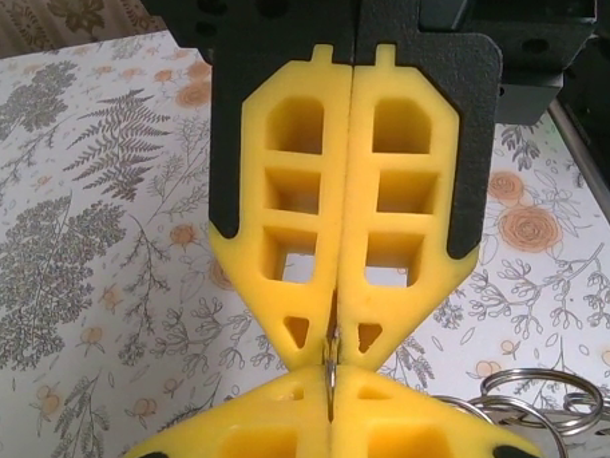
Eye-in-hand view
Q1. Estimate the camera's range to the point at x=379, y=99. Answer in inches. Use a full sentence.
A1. Seen from the camera, the point at x=379, y=99 lies at a depth of 3.7 inches.

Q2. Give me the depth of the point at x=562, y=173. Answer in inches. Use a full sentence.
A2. Looking through the camera, the point at x=562, y=173 is about 14.7 inches away.

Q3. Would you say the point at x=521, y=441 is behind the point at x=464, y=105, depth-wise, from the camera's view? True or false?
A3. false

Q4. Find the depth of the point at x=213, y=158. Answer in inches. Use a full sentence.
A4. Along the camera's viewing axis, the point at x=213, y=158 is 3.9 inches out.

